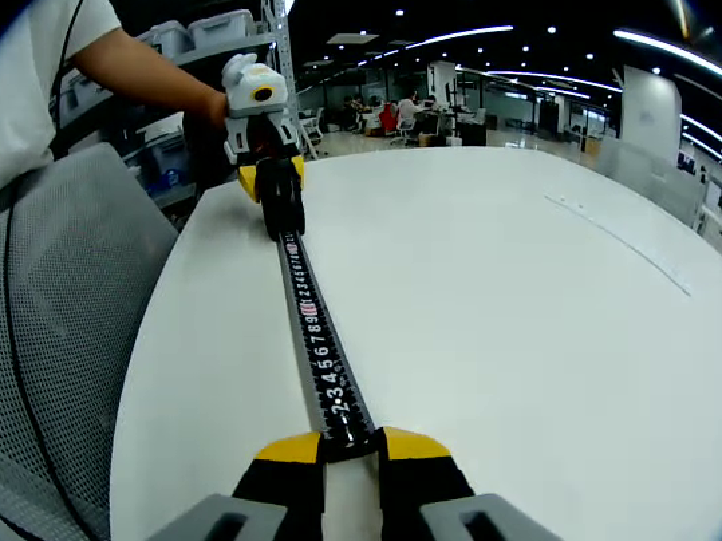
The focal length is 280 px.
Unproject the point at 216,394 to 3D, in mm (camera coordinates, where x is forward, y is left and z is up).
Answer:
(143, 87, -73)

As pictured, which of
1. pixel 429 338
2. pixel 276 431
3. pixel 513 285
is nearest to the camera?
pixel 276 431

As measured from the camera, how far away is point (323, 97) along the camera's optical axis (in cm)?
541.2

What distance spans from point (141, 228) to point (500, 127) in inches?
264.27

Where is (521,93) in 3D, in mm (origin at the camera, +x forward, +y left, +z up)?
(4724, -3610, 4117)

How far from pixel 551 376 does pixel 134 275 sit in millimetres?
403

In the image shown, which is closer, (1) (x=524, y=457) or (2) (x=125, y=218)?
(1) (x=524, y=457)

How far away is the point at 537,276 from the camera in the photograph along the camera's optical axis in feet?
0.72

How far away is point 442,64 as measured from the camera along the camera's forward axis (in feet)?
15.99

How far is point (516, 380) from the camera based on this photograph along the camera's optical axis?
0.451 ft

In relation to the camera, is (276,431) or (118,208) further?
(118,208)

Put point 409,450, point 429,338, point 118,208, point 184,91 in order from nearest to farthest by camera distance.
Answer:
point 409,450, point 429,338, point 118,208, point 184,91

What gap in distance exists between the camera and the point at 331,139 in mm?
5361

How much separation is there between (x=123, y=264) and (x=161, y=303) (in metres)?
0.09

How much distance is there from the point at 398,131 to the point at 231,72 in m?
5.29

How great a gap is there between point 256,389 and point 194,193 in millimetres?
1102

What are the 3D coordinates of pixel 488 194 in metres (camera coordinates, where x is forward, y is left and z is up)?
(0.396, -0.195, 0.120)

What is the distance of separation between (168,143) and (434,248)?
1364mm

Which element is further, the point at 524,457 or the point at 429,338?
the point at 429,338

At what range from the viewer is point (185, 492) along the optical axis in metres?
0.09

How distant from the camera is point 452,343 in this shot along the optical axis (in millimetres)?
167

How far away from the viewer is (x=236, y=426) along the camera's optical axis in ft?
0.41

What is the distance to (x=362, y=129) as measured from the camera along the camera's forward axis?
5581mm
